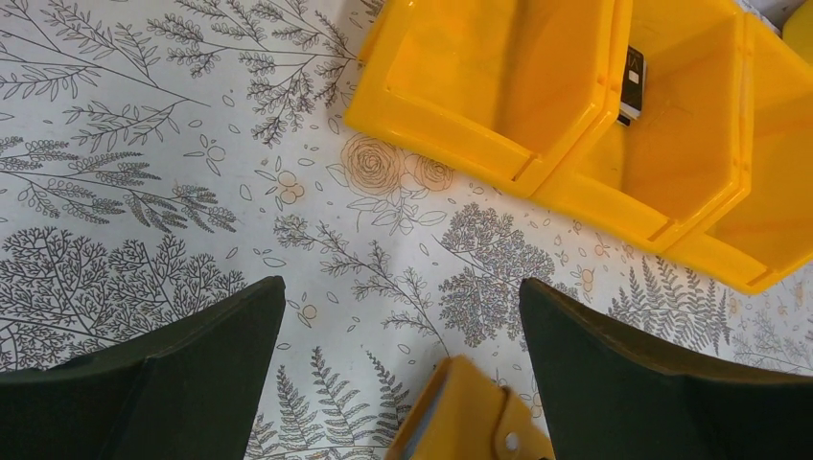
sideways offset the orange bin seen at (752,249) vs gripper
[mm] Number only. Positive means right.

287

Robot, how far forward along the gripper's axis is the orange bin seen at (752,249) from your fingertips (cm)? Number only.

12.6

